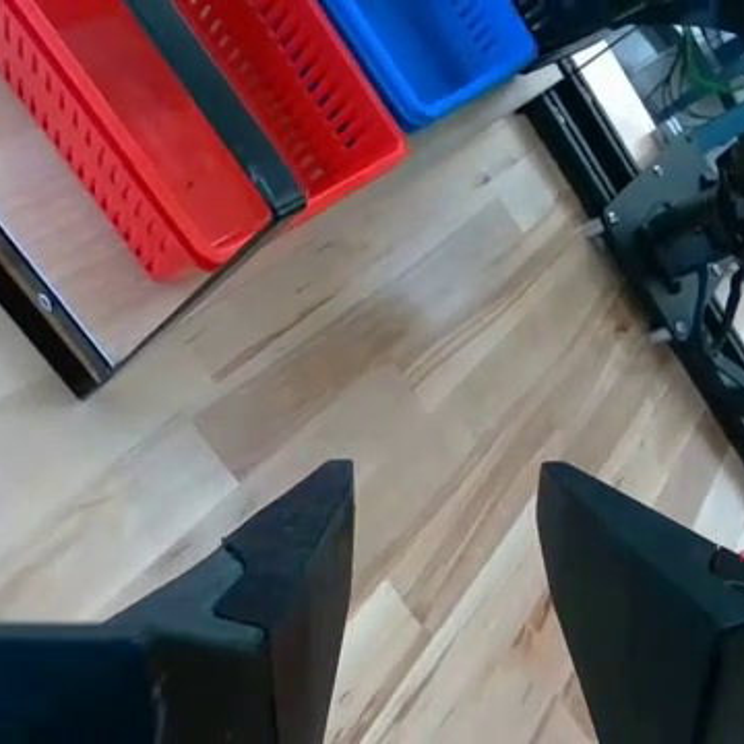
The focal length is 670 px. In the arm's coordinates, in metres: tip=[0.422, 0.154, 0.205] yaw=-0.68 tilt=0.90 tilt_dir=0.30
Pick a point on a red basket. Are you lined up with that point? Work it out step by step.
Red basket: at (96, 122)
Going straight down, the gripper lands at: (118, 577)
Gap right in the picture ~ -0.052 m
Gap up in the picture ~ 0.130 m
Picture right, in the arm's axes = (cos(yaw), sin(yaw)) = (cos(-0.68), sin(-0.68)) = (0.778, -0.629)
Picture up, in the arm's axes = (-sin(yaw), cos(yaw)) = (0.629, 0.778)
Move = gap right * picture right + gap up * picture up = -0.052 * (0.778, -0.629) + 0.130 * (0.629, 0.778) = (0.041, 0.134) m
Target = tip + move = (0.422, 0.154) + (0.041, 0.134) = (0.463, 0.288) m
Distance to move = sqrt(0.041**2 + 0.134**2) = 0.140 m
Lined up (within 0.02 m)? 0.140 >= 0.02, so no
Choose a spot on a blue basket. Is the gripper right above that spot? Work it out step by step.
Blue basket: at (437, 48)
Going straight down, the gripper lands at: (118, 577)
Gap right in the picture ~ 0.114 m
Gap up in the picture ~ 0.290 m
Picture right, in the arm's axes = (cos(yaw), sin(yaw)) = (cos(-0.68), sin(-0.68)) = (0.778, -0.629)
Picture up, in the arm's axes = (-sin(yaw), cos(yaw)) = (0.629, 0.778)
Move = gap right * picture right + gap up * picture up = 0.114 * (0.778, -0.629) + 0.290 * (0.629, 0.778) = (0.271, 0.154) m
Target = tip + move = (0.422, 0.154) + (0.271, 0.154) = (0.693, 0.308) m
Distance to move = sqrt(0.271**2 + 0.154**2) = 0.312 m
Lined up (within 0.02 m)? 0.312 >= 0.02, so no
